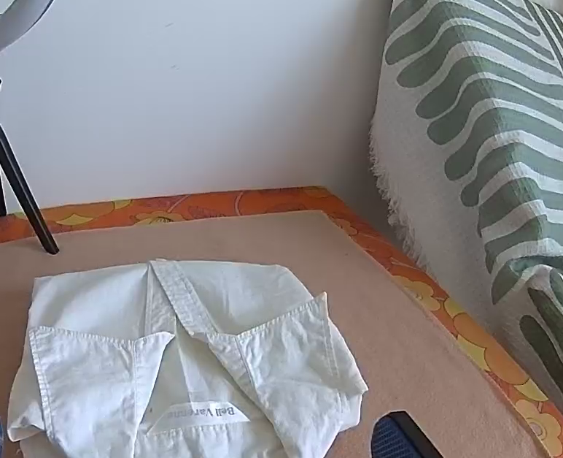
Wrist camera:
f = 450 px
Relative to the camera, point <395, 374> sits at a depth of 36.4 cm.
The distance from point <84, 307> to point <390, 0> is 60.9 cm.
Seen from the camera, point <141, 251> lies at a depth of 47.4 cm.
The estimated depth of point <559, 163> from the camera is 55.9 cm.
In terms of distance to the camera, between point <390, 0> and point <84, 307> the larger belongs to point <390, 0>.
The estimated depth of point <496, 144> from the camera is 50.6 cm.
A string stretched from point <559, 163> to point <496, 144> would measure 15.0 cm.
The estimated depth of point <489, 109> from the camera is 51.1 cm.
